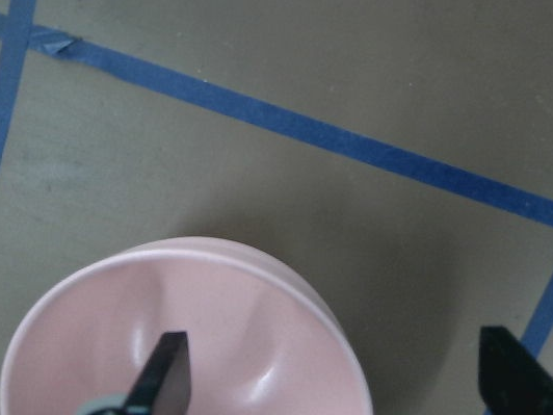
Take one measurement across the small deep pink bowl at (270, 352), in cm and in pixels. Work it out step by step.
Actual span ≈ 9.9 cm
Edges: (19, 326), (339, 326)
Span in pixels = 339 − 19 = 320 px
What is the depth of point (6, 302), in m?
0.21
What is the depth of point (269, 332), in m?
0.20
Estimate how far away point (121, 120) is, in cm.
19.0
